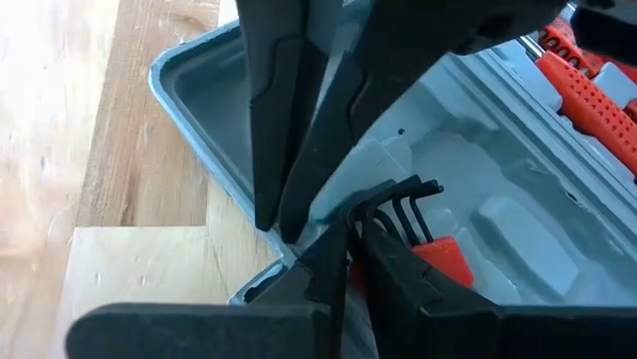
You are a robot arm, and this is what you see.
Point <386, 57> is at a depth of 0.061 m.
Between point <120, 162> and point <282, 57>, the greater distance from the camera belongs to point <120, 162>.
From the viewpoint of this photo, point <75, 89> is 0.106 m away.
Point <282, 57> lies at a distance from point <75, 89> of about 0.086 m.
